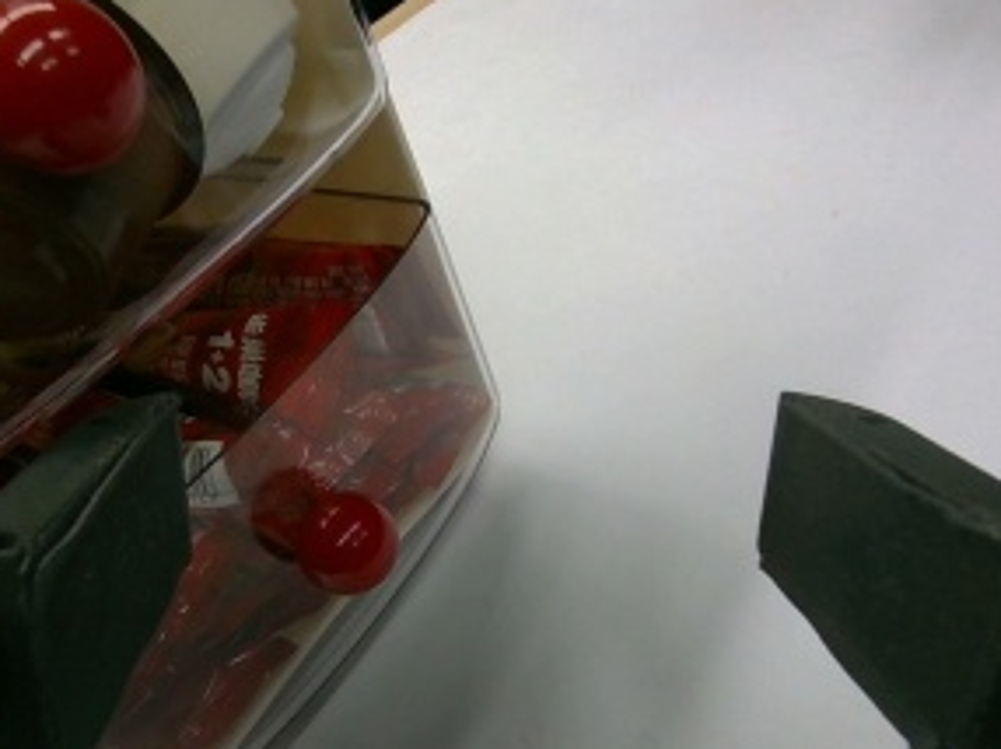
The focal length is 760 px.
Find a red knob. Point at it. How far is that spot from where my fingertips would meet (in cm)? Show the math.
Where the fingertips would meet: at (477, 428), depth ≈ 11.4 cm
Red knob: at (50, 64), depth ≈ 7.3 cm
Ahead = object depth - fingertip depth = 7.3 - 11.4 = -4.1 cm
Right of the fingertips ≈ -4.4 cm
Down from the fingertips ≈ -3.8 cm
Straight-line distance = √(ahead² + right² + down²) = √((-4.1)² + (-4.4)² + (-3.8)²) = 7.1 cm
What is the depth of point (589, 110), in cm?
33.7
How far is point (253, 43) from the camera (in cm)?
11.4
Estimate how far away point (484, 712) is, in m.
0.16
